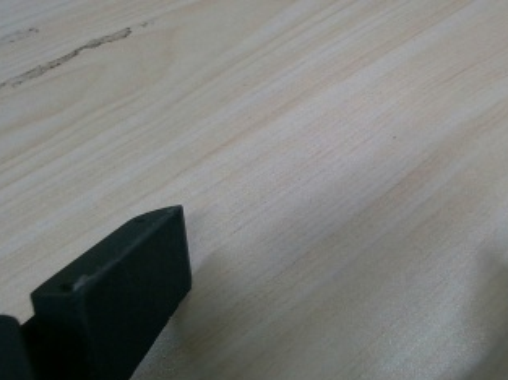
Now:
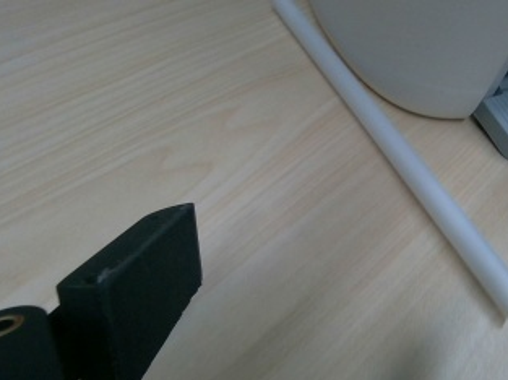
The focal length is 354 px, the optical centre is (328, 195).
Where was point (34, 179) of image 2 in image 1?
out of view
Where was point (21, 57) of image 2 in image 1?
out of view
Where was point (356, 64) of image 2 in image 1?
out of view
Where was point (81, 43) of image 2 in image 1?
out of view
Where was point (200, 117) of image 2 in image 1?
out of view
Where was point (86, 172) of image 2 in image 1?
out of view
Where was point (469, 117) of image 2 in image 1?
out of view
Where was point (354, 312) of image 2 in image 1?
out of view
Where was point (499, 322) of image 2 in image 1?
out of view
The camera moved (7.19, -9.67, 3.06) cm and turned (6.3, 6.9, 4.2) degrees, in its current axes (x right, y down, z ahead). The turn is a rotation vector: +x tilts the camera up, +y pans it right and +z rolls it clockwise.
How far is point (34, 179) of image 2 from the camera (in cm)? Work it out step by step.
Match in image 1: out of view, so can't triangulate
Depth by eye ≈ 15.3 cm
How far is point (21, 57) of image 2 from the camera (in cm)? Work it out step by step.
Match in image 1: out of view, so can't triangulate
Depth by eye ≈ 19.5 cm
